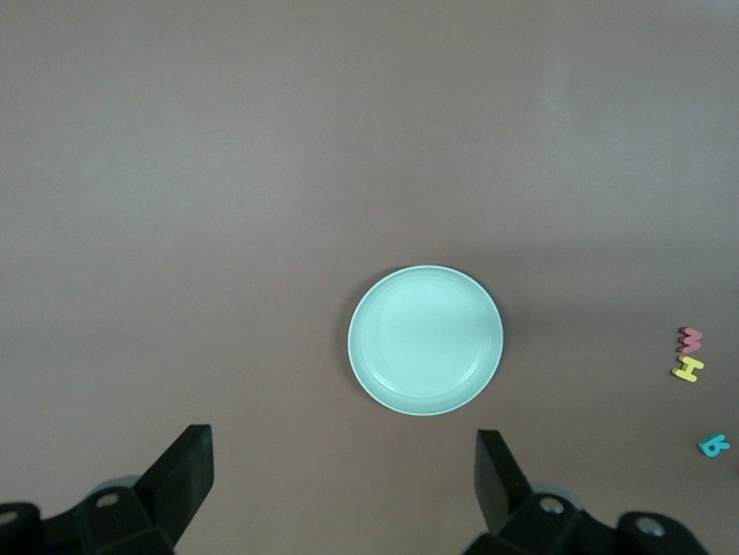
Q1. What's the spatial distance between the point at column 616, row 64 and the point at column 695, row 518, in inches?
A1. 25.6 inches

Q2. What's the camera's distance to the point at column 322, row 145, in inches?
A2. 21.9 inches

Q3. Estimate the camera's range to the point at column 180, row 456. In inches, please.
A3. 5.0 inches

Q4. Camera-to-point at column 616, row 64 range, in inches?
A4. 21.7 inches

